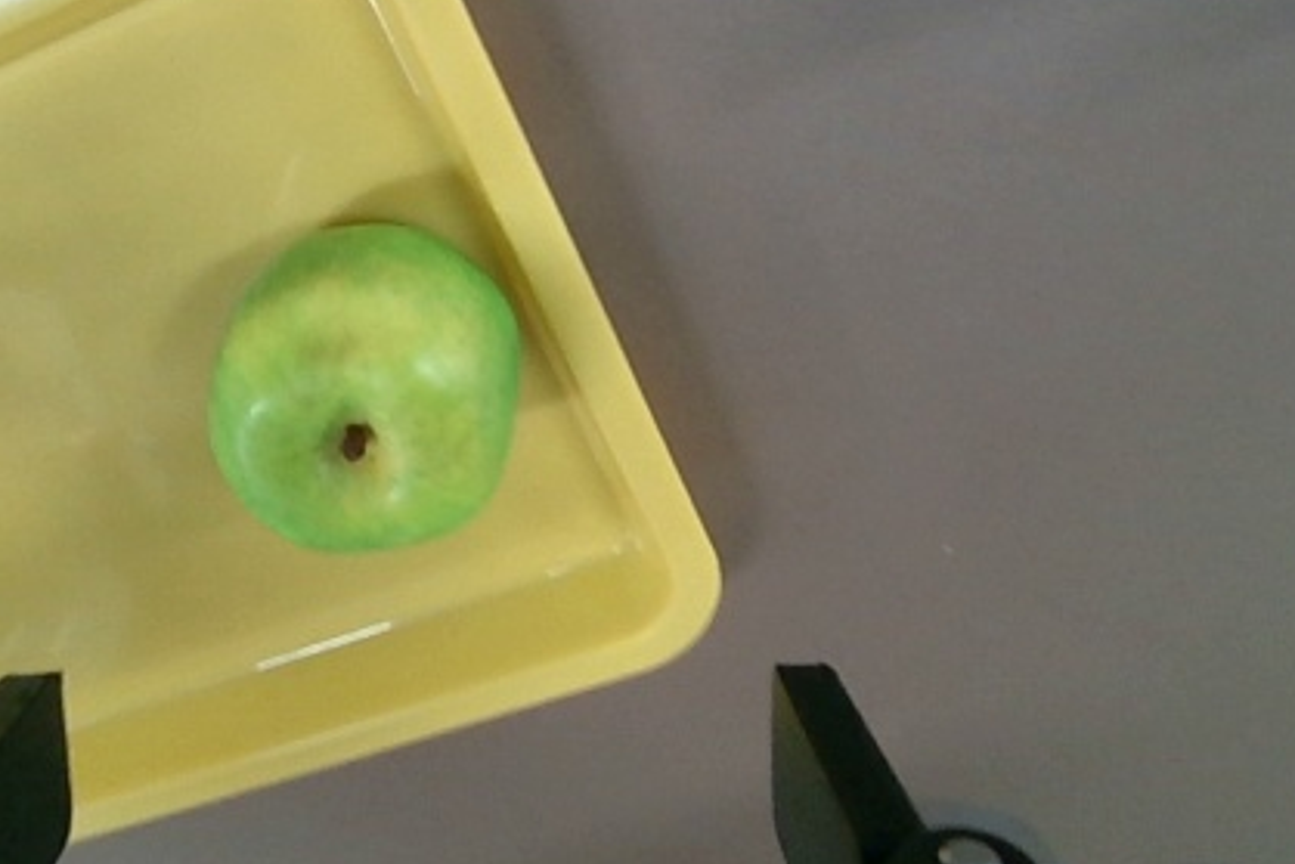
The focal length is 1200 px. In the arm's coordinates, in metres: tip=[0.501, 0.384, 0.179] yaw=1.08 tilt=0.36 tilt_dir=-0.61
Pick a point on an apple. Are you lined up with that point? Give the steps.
Apple: at (367, 382)
Where the gripper would land: (479, 185)
Offset right in the picture ≈ -0.023 m
Offset up in the picture ≈ -0.023 m
Picture right, in the arm's axes = (cos(yaw), sin(yaw)) = (cos(1.08), sin(1.08)) = (0.471, 0.882)
Picture up, in the arm's axes = (-sin(yaw), cos(yaw)) = (-0.882, 0.471)
Move = offset right × picture right + offset up × picture up = -0.023 × (0.471, 0.882) + (-0.023) × (-0.882, 0.471) = (0.009, -0.031) m
Goal = tip + move = (0.501, 0.384) + (0.009, -0.031) = (0.510, 0.353) m
Distance to move = √(0.009² + (-0.031)²) = 0.032 m
Lined up (within 0.02 m)? 0.032 ≥ 0.02, so no
